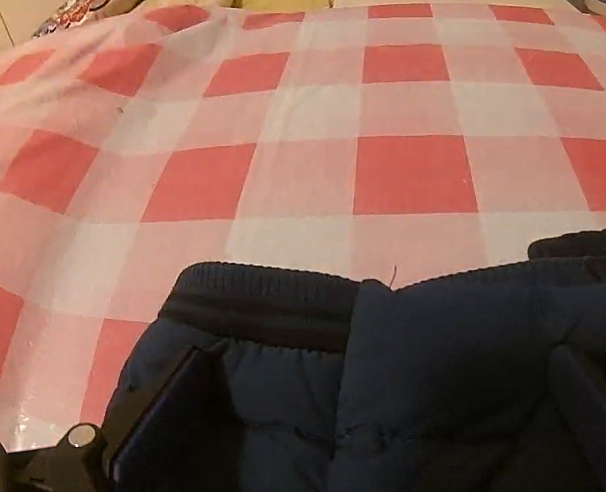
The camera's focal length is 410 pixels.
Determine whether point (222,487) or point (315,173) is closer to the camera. The closer one is point (222,487).
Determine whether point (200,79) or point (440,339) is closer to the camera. The closer one is point (440,339).
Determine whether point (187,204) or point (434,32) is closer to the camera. The closer one is point (187,204).
